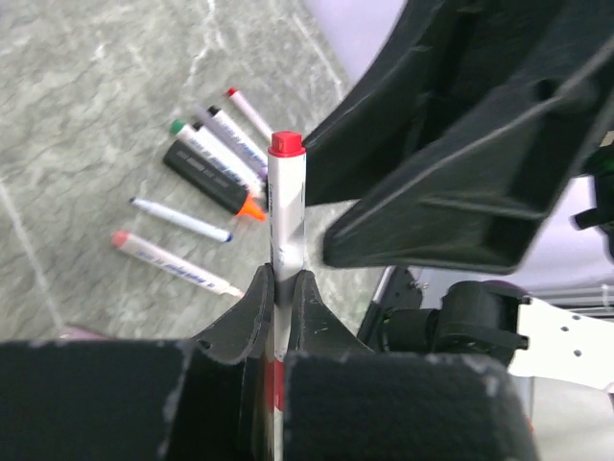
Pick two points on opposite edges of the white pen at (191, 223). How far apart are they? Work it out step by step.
Actual span ≈ 8.4 cm
Edges: (130, 199), (231, 239)
Span in pixels = √((231 − 130)² + (239 − 199)²) = 109 px
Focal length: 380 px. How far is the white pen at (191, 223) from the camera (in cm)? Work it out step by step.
Distance = focal length × actual span / span in pixels = 380 × 8.4 / 109 = 29.3 cm
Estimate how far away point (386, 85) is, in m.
0.143
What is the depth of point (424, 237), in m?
0.125
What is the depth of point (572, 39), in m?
0.106
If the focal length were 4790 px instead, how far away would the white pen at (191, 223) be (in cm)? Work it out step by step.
Distance = focal length × actual span / span in pixels = 4790 × 8.4 / 109 = 369.1 cm
